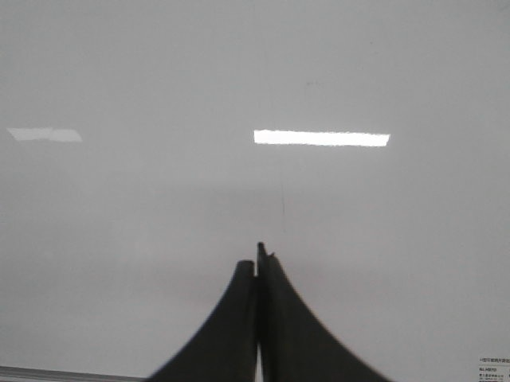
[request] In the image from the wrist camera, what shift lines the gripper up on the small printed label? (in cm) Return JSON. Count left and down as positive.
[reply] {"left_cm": -18, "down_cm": 18}
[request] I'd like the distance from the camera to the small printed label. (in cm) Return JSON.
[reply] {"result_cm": 31}
